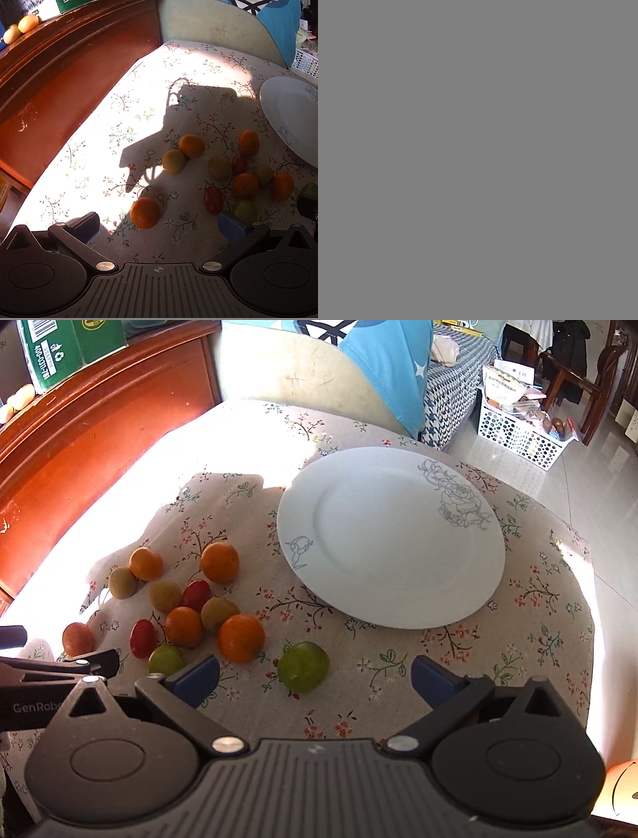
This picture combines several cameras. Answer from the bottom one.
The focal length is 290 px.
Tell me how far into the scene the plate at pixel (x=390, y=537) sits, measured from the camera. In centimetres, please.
Close to 25 centimetres.
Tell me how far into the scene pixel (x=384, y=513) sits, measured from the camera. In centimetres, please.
Close to 26 centimetres.
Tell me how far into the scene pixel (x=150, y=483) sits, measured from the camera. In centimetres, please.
Close to 31 centimetres.
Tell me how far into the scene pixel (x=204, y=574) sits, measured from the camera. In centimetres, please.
Close to 22 centimetres.
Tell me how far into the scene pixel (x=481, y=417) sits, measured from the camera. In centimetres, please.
Close to 89 centimetres.
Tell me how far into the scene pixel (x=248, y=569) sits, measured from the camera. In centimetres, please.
Close to 24 centimetres.
